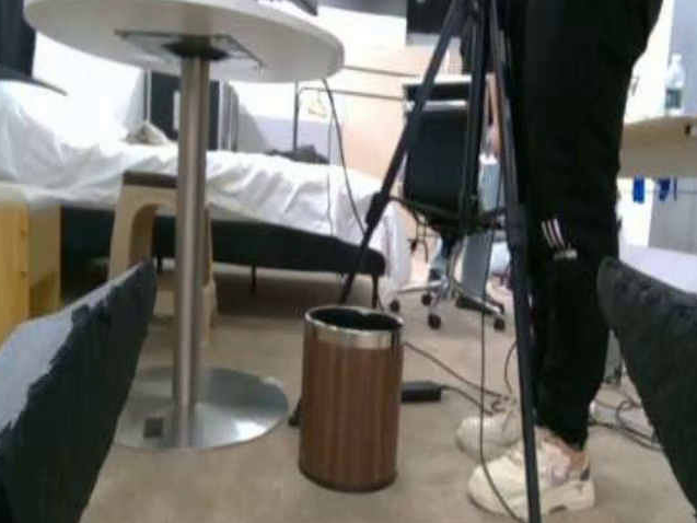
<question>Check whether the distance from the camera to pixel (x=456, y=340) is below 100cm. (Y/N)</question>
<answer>N</answer>
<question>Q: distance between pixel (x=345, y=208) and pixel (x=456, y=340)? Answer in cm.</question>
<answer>68cm</answer>
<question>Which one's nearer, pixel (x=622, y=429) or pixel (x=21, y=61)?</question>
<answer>Pixel (x=622, y=429)</answer>
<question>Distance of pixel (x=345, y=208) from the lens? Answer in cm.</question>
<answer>244cm</answer>
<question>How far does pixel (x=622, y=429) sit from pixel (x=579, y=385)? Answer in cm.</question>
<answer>62cm</answer>
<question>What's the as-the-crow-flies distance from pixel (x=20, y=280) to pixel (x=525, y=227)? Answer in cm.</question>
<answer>104cm</answer>
